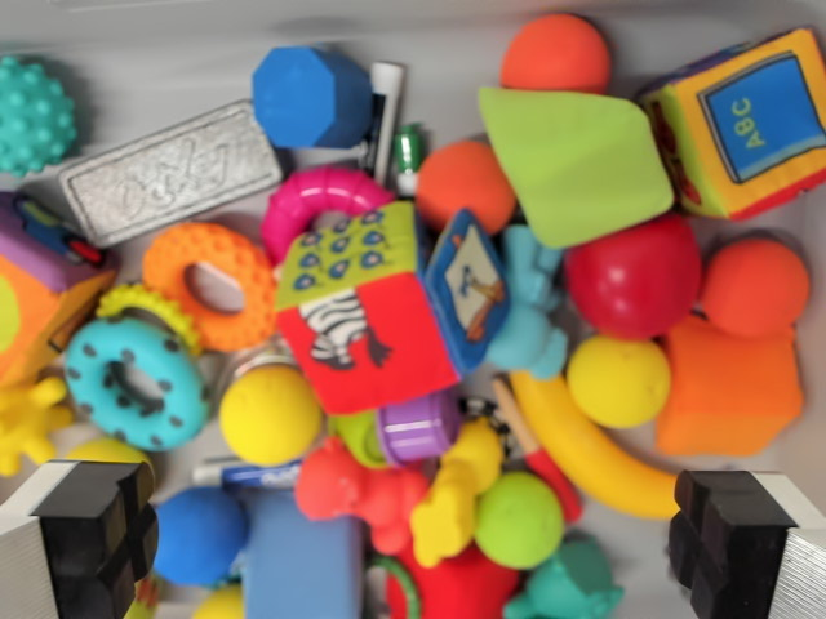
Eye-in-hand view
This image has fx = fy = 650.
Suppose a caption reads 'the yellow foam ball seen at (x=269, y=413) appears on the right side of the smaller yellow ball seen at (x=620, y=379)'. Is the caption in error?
yes
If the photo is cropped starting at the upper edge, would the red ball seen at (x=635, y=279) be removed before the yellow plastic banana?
yes
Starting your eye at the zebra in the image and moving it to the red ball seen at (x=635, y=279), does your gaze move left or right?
right
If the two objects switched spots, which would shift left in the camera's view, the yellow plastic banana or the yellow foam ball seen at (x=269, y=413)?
the yellow plastic banana
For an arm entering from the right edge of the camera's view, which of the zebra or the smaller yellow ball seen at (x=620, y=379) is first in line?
the smaller yellow ball
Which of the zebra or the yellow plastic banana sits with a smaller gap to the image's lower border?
the yellow plastic banana
